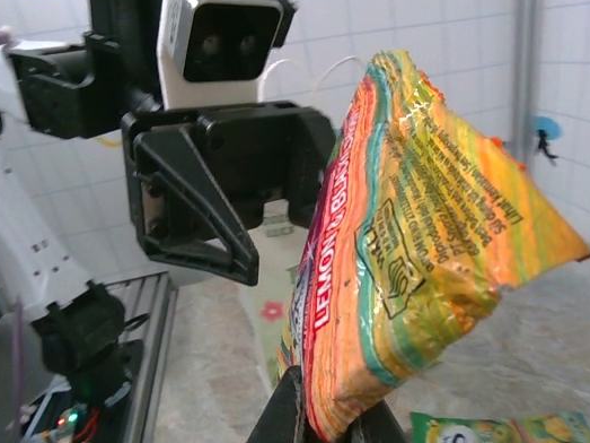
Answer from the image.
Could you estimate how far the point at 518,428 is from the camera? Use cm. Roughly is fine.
39
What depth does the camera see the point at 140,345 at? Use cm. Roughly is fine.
65
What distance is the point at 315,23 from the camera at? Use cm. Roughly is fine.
74
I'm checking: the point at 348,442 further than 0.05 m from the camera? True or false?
true
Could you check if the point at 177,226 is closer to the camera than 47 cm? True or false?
true
